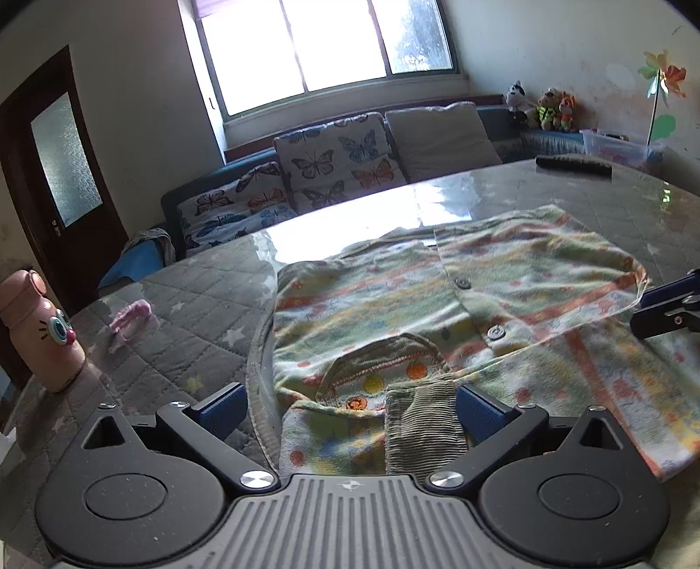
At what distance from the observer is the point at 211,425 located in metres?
0.104

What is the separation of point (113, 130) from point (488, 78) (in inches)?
107.00

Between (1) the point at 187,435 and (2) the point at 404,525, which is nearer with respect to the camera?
(2) the point at 404,525

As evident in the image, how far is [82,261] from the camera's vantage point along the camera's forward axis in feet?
5.951

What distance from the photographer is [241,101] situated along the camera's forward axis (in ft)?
6.819

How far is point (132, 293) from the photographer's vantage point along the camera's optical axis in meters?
0.452

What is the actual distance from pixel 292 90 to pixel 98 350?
8.351ft

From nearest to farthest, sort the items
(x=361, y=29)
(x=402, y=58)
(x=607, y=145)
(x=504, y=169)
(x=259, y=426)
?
(x=259, y=426) → (x=504, y=169) → (x=607, y=145) → (x=361, y=29) → (x=402, y=58)

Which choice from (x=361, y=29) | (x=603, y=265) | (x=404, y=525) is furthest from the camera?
(x=361, y=29)

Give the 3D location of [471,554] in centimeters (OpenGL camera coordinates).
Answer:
(1.8, -3.8, -3.7)

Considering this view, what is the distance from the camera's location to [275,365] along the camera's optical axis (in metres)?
0.230

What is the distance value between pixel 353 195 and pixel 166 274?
1.285m

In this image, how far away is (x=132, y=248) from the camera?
1299 mm

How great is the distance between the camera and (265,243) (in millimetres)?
458

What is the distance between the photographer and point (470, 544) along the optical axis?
0.039m

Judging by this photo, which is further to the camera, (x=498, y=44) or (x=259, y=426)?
(x=498, y=44)

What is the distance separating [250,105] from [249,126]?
9.89 inches

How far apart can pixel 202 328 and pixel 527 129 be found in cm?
221.6

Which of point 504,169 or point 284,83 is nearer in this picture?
point 504,169

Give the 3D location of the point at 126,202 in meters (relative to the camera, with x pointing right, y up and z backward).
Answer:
(-1.407, 0.651, -1.581)

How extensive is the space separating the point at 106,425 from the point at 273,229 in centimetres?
46.3

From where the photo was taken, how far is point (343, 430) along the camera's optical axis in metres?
0.165

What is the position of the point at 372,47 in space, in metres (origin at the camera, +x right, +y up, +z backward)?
(0.154, 2.160, -2.059)
